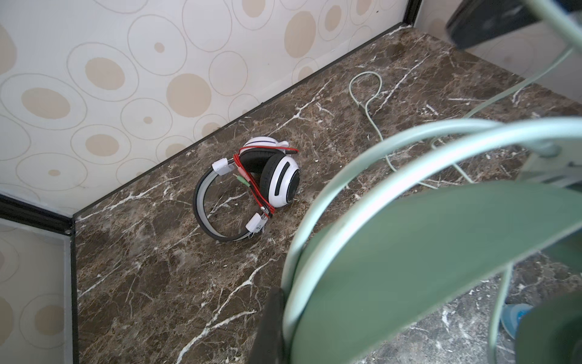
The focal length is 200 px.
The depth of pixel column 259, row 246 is 40.6 cm.
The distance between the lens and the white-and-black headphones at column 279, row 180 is 36.2 cm.
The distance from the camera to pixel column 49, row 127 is 40.0 cm.
